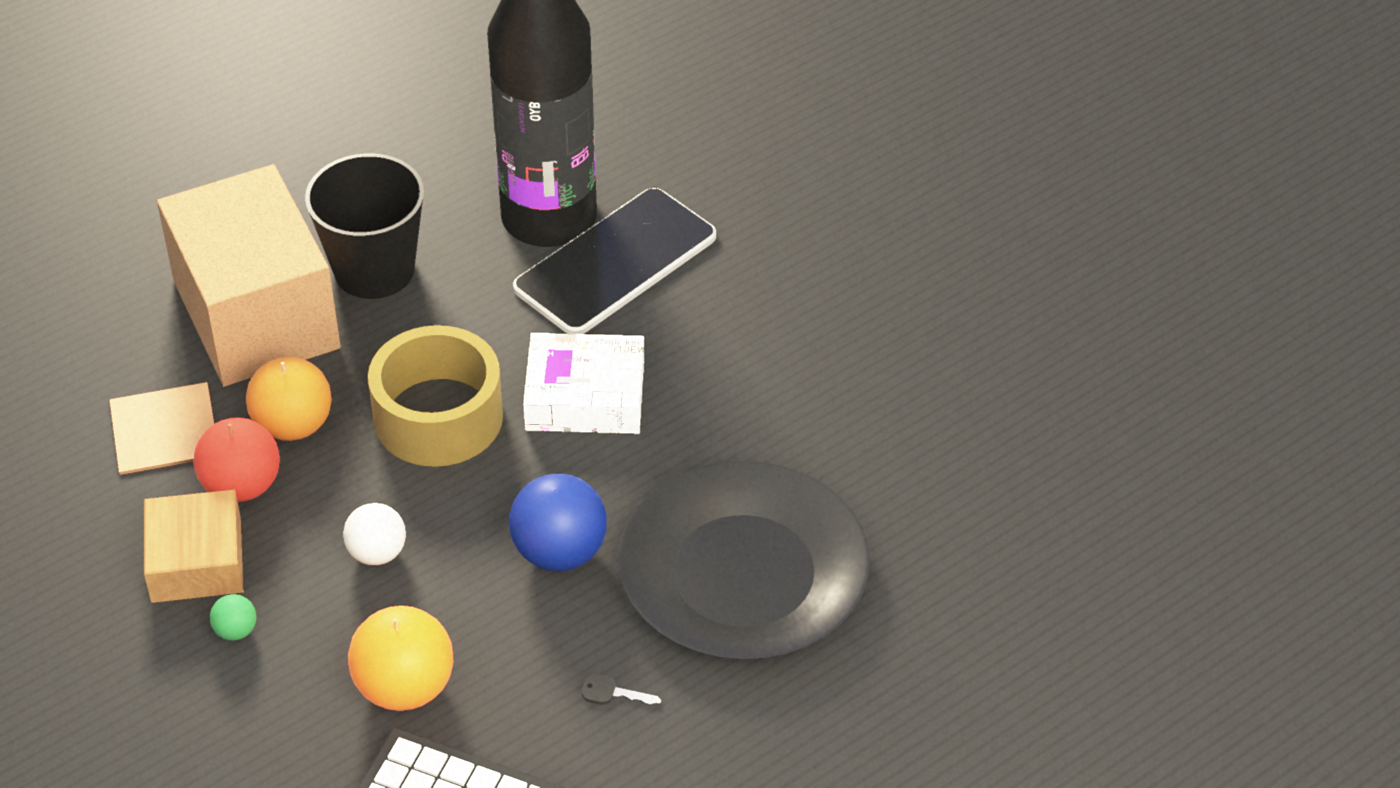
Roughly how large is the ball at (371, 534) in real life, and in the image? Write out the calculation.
True size ≈ 4.2 cm
Edges: (344, 534), (405, 534)
Size in pixels = 405 - 344 = 61 px
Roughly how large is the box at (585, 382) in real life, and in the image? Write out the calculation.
True size ≈ 8.4 cm
Edges: (526, 381), (641, 384)
Size in pixels = √((641 - 526)² + (384 - 381)²) = 115 px
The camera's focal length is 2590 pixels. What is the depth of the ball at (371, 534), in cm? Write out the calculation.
Distance = focal length · true size / size in pixels = 2590 · 4.2 / 61 = 178.3 cm
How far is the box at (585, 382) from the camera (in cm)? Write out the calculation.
Distance = focal length · true size / size in pixels = 2590 · 8.4 / 115 = 189.2 cm
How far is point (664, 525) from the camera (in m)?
1.816
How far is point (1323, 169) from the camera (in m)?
2.078
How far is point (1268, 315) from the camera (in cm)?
196.9
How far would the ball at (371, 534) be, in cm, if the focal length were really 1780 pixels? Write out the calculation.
Distance = focal length · true size / size in pixels = 1780 · 4.2 / 61 = 122.6 cm
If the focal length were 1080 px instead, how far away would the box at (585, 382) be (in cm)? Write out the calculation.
Distance = focal length · true size / size in pixels = 1080 · 8.4 / 115 = 78.9 cm
